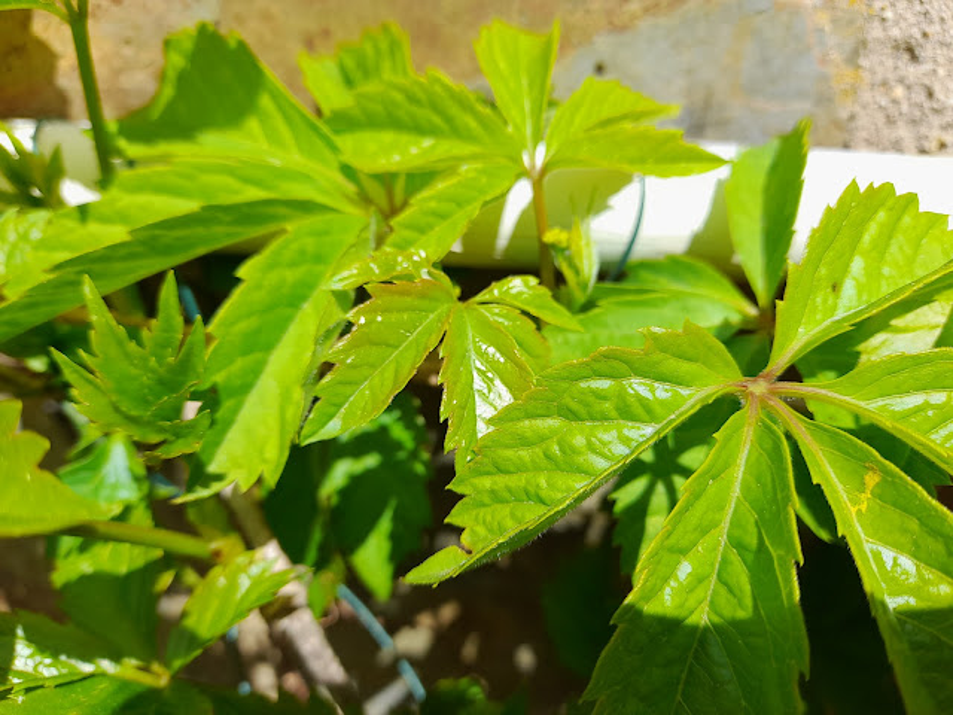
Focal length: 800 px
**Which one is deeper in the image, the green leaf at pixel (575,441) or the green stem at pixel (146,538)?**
The farther one is the green stem.

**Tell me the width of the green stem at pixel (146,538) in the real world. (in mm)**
Something like 5 mm.

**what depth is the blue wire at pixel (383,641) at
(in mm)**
That's 286 mm.

